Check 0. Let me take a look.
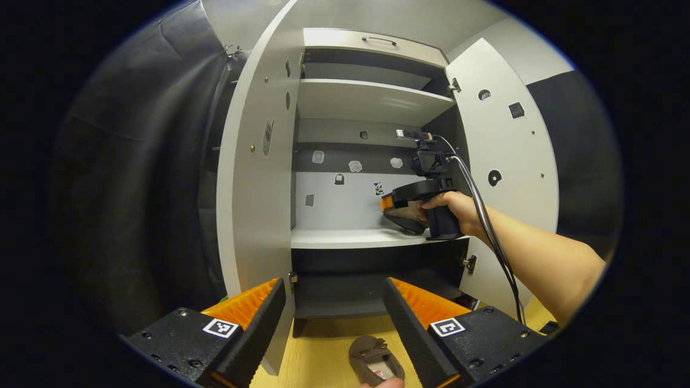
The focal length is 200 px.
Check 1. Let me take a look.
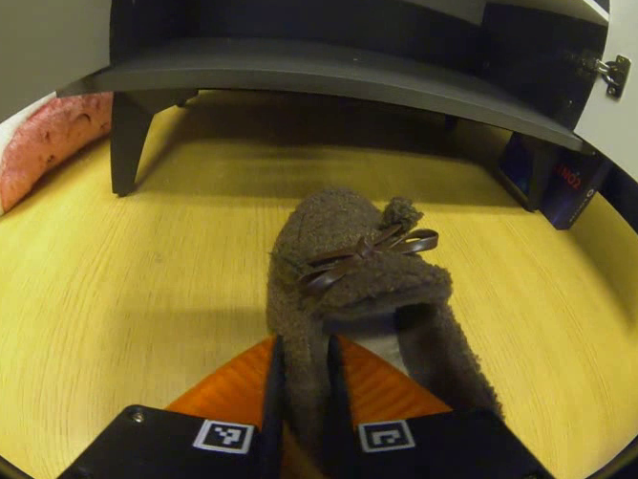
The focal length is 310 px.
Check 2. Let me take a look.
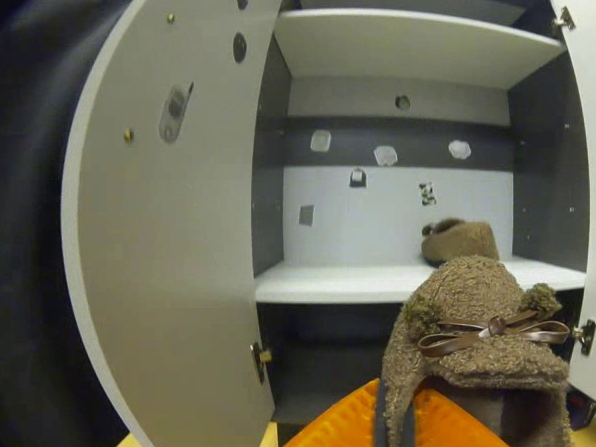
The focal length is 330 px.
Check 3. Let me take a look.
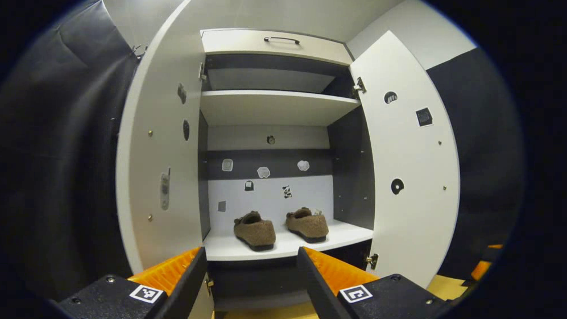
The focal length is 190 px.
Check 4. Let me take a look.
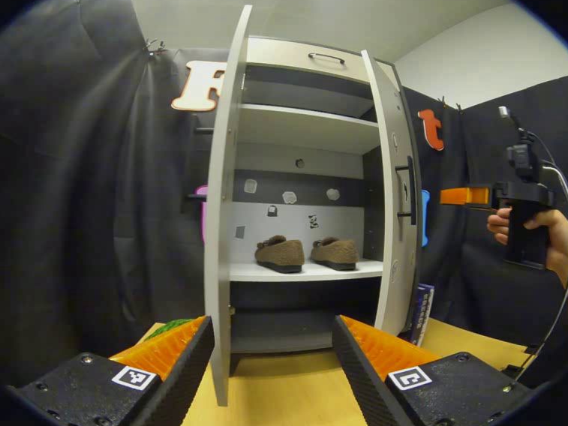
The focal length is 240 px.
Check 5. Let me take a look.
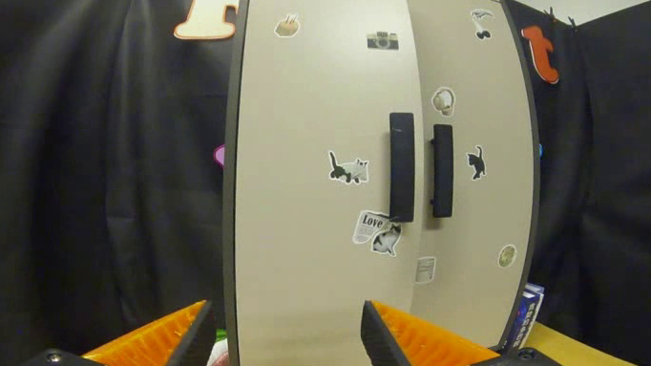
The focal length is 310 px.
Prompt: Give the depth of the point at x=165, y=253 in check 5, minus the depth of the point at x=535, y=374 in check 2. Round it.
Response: 25 inches

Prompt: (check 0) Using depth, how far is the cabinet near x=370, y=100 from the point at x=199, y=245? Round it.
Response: approximately 32 inches

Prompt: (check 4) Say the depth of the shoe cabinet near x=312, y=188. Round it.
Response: approximately 31 inches

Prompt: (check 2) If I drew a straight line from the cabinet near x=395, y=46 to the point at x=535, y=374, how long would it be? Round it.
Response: approximately 22 inches

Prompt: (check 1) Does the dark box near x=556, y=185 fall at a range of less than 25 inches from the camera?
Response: yes

